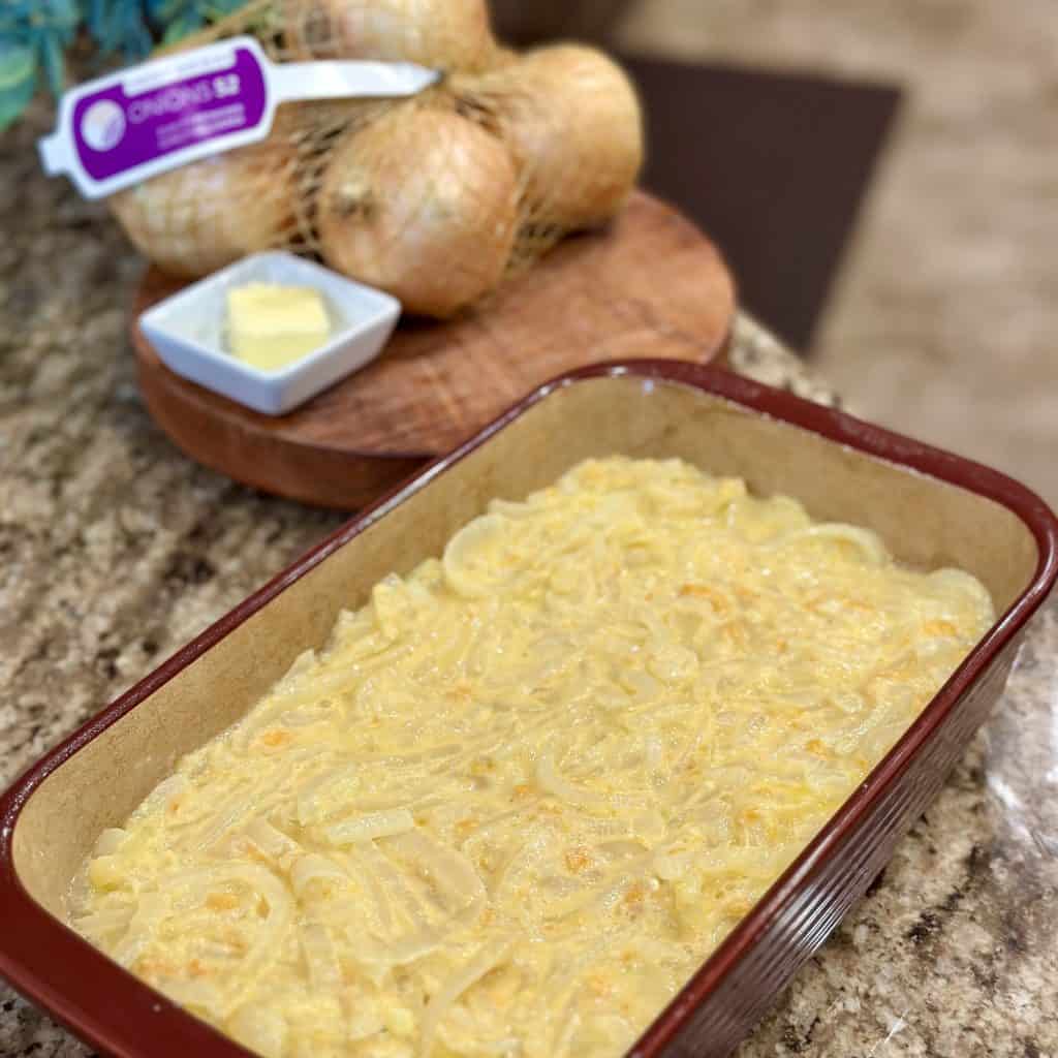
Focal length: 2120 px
How broad is the yellow onion @ (x=422, y=209)?
Answer: 8.3 cm.
What's the range from the camera to the purple and white bag label?
Answer: 86.2 cm.
How far does the round wooden cutting board extend at its longest?
Answer: 23.0 cm.
Edge to edge, how wide is the purple and white bag label?
Answer: 4.3 cm.
Give me a length estimate for the white square ramekin.
Answer: 9.7 cm.
From the image, estimate how long the purple and white bag label really is.
Answer: 16.5 cm.
